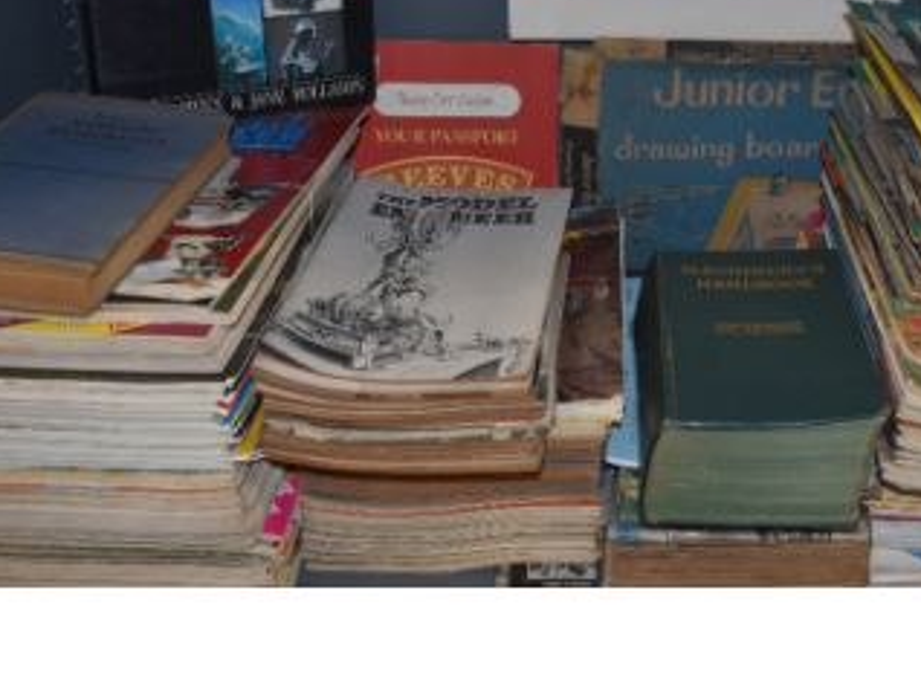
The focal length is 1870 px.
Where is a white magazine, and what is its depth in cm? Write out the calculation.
Position in the image: (424, 285)
Opposite edges: (265, 334), (557, 250)
Span in the image = sqrt((557 - 265)**2 + (334 - 250)**2) = 304 px
Physical span ~ 19.2 cm
Depth = focal length * physical span / span in the image = 1870 * 19.2 / 304 = 118.1 cm
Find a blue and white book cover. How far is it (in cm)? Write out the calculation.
Position in the image: (702, 140)
Opposite edges: (603, 192), (844, 70)
Span in the image = sqrt((844 - 603)**2 + (192 - 70)**2) = 270 px
Physical span ~ 20.2 cm
Depth = focal length * physical span / span in the image = 1870 * 20.2 / 270 = 139.9 cm
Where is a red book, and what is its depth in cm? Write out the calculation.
Position in the image: (464, 114)
Opposite edges: (369, 120), (557, 111)
Span in the image = sqrt((557 - 369)**2 + (120 - 111)**2) = 188 px
Physical span ~ 14.1 cm
Depth = focal length * physical span / span in the image = 1870 * 14.1 / 188 = 140.2 cm
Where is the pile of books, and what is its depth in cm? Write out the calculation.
Position in the image: (430, 383)
Opposite edges: (415, 189), (444, 571)
Span in the image = sqrt((444 - 415)**2 + (571 - 189)**2) = 383 px
Physical span ~ 23.8 cm
Depth = focal length * physical span / span in the image = 1870 * 23.8 / 383 = 116.2 cm
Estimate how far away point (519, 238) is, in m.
1.25
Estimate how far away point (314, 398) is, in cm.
108.9
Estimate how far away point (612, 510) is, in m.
1.19
